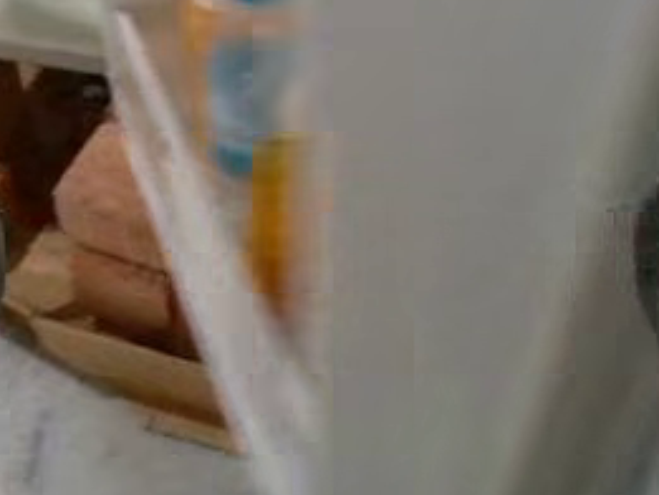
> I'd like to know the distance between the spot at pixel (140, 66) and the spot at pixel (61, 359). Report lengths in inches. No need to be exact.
16 in or so.
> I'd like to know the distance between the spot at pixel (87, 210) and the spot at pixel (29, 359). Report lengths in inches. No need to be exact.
7 in or so.
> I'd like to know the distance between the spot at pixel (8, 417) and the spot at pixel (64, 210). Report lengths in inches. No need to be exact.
8 in or so.
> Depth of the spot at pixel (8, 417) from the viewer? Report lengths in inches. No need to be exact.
Somewhere near 34 in.
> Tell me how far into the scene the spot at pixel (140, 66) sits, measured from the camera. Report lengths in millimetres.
About 566 mm from the camera.
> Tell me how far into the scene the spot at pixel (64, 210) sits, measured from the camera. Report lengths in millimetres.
About 793 mm from the camera.
